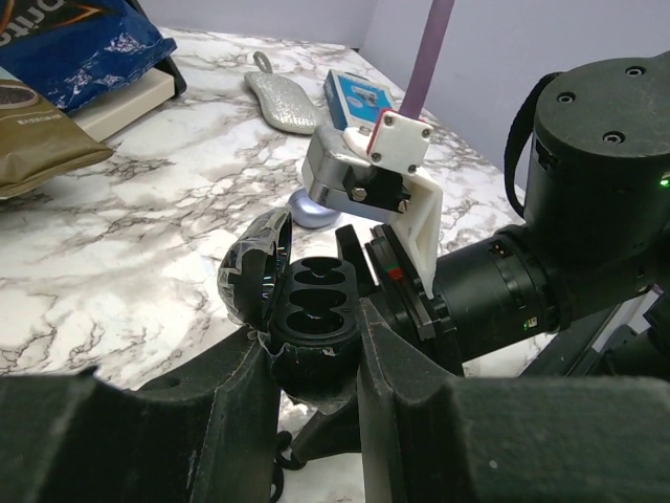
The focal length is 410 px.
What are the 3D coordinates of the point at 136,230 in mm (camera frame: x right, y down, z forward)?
(-174, -23, 353)

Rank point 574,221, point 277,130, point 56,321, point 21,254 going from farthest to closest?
point 277,130 → point 21,254 → point 56,321 → point 574,221

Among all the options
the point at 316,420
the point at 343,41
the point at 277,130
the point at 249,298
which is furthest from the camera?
the point at 343,41

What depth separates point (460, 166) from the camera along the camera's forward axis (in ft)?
2.27

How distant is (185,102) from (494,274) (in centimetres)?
46.6

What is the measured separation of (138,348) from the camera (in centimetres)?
28.5

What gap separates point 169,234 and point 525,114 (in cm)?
30.1

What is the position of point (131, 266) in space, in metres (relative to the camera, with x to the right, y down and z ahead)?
(-0.166, 0.008, 0.327)

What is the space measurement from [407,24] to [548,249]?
0.82 meters

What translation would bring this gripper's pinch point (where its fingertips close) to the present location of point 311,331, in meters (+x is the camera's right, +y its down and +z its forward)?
(-0.001, 0.001, -0.040)

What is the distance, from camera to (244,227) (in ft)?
1.32

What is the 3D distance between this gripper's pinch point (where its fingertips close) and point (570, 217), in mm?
104

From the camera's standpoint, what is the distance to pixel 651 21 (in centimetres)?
57.3

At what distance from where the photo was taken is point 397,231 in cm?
17.4

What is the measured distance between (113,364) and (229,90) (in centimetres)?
43.3

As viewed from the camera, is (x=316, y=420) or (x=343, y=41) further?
(x=343, y=41)

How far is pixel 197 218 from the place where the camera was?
1.277ft

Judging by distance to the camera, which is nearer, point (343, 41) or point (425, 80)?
point (425, 80)

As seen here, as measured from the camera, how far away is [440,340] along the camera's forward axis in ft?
0.57

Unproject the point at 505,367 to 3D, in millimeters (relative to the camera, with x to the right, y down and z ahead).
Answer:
(167, 111, 407)

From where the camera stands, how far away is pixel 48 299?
285 millimetres

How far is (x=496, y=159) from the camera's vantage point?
77.7cm

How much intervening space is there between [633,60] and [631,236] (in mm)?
66

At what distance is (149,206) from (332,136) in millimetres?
272

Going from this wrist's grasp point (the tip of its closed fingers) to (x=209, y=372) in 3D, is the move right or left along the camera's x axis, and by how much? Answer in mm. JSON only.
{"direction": "left", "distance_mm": 19}

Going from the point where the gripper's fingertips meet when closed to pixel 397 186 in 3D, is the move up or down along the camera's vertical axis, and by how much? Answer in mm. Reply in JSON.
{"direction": "up", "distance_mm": 45}
